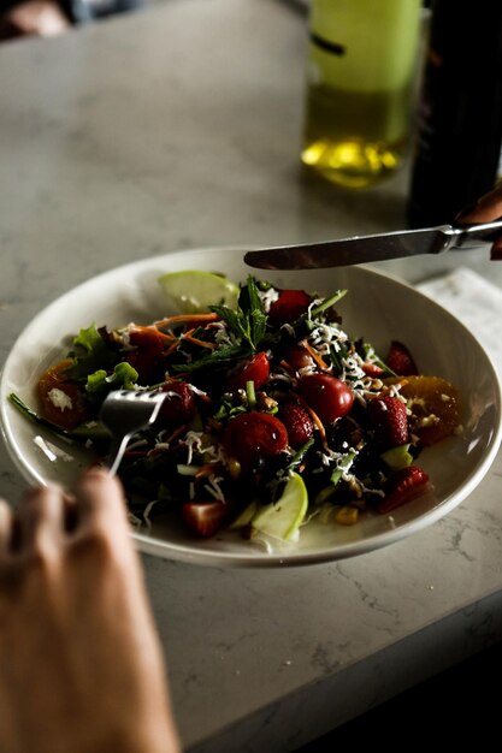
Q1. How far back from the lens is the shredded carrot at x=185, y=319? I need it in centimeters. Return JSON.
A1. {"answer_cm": 77.0}

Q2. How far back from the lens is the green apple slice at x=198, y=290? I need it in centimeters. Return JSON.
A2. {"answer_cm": 80.0}

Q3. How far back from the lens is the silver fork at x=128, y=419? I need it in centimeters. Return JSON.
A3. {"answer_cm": 67.0}

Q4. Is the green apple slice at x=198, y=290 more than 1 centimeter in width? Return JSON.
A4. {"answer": true}

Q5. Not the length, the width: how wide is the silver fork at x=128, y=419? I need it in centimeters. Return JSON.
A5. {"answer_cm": 2.4}

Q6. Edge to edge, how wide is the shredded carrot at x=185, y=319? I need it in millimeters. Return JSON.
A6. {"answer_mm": 3}

